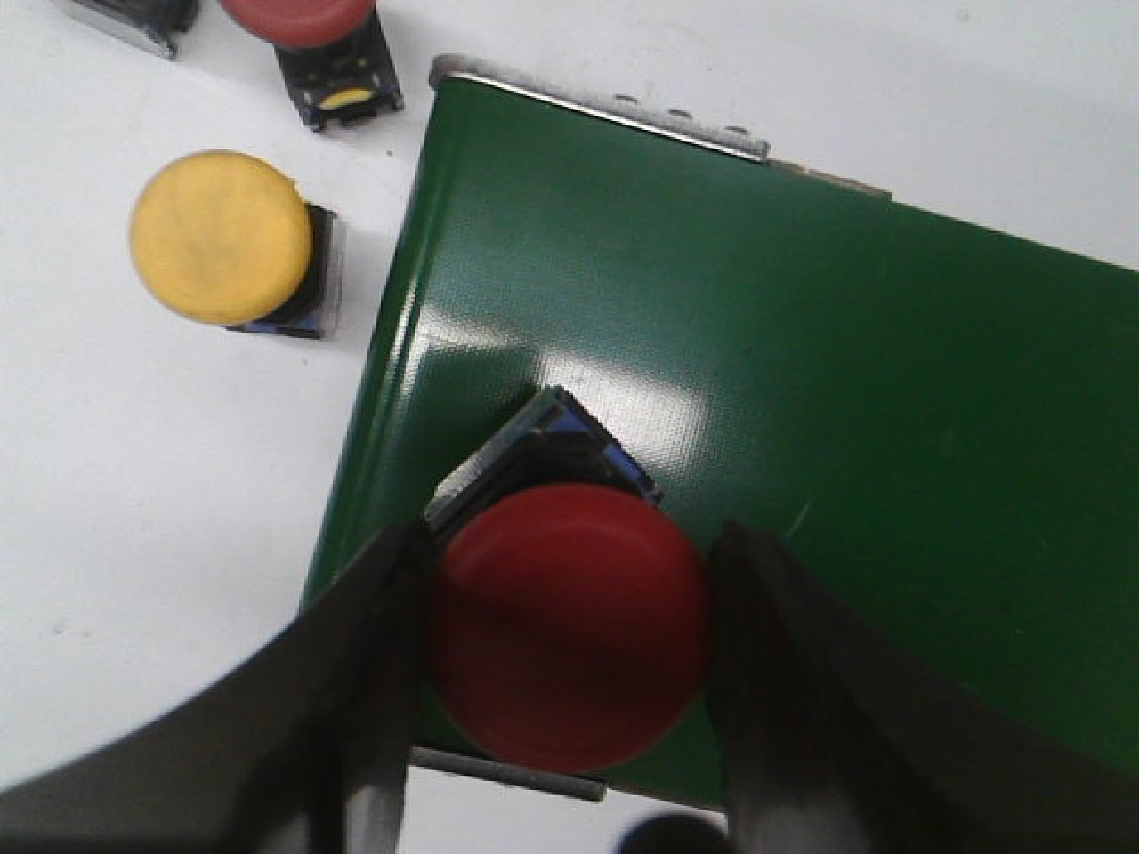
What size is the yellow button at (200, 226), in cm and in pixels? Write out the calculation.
Physical size ≈ 3.8 cm
Edge pixels: (139, 196), (302, 277)
Size in pixels = √((302 - 139)² + (277 - 196)²) = 182 px
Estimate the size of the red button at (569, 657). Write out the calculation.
Physical size ≈ 3.9 cm
Edge pixels: (569, 484), (569, 771)
Size in pixels = 771 - 484 = 287 px
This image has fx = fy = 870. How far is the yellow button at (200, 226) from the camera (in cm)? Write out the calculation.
Depth = focal length · physical size / size in pixels = 870 · 3.8 / 182 = 18.2 cm
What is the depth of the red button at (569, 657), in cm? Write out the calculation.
Depth = focal length · physical size / size in pixels = 870 · 3.9 / 287 = 11.8 cm
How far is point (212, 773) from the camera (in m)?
0.07
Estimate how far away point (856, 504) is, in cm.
21.0
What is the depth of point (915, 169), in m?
0.28
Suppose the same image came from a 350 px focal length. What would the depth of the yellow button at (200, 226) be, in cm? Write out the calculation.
Depth = focal length · physical size / size in pixels = 350 · 3.8 / 182 = 7.3 cm
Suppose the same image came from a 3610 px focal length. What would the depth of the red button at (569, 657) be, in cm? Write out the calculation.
Depth = focal length · physical size / size in pixels = 3610 · 3.9 / 287 = 49.1 cm
